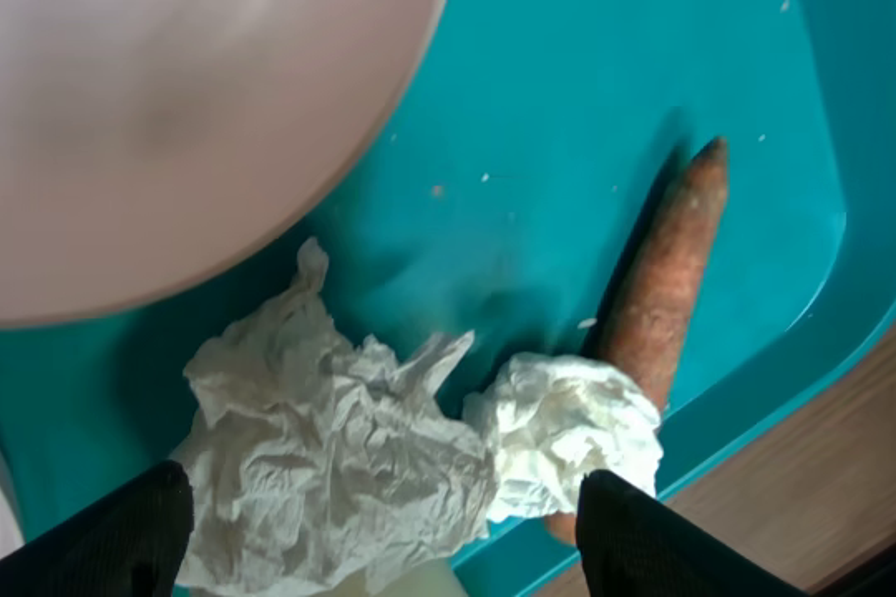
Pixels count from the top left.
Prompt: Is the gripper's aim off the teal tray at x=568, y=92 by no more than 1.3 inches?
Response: Nope

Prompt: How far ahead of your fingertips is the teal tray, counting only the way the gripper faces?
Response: 2.6 inches

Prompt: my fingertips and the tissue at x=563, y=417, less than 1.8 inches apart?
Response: Nope

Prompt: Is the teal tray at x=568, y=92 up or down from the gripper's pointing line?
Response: Up

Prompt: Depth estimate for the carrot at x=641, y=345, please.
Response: 5.7 inches

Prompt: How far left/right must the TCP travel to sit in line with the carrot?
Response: Right 2.7 inches

